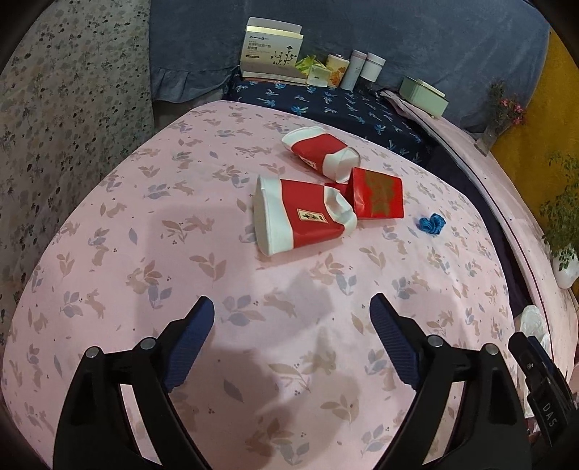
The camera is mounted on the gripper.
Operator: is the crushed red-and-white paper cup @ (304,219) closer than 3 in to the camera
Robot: no
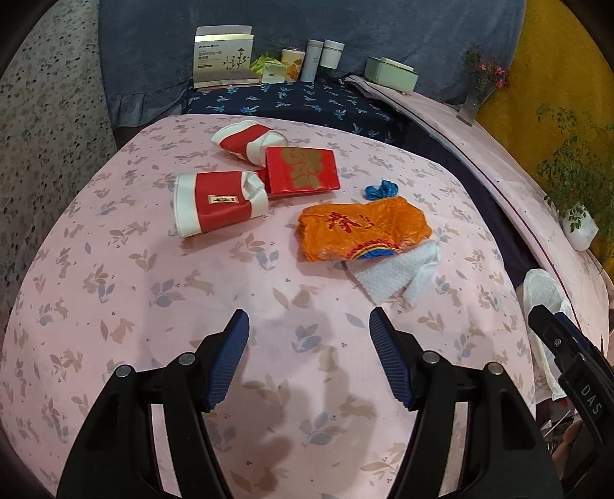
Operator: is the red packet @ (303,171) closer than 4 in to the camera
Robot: no
